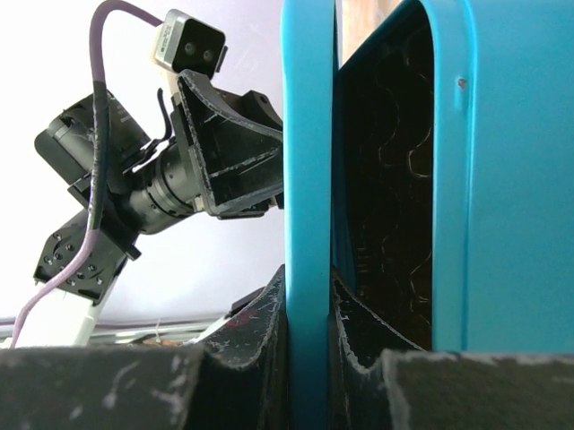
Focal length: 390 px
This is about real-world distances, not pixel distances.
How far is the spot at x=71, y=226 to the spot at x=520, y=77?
About 33.6 cm apart.
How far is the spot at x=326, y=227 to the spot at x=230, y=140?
About 17.6 cm apart.
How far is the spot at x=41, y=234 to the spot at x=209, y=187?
About 56.8 cm apart.
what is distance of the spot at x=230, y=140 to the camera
The spot at x=230, y=140 sits about 25.7 cm away.
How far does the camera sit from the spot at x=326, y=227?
Estimated at 9.5 cm.
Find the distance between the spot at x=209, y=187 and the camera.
About 25.2 cm from the camera.
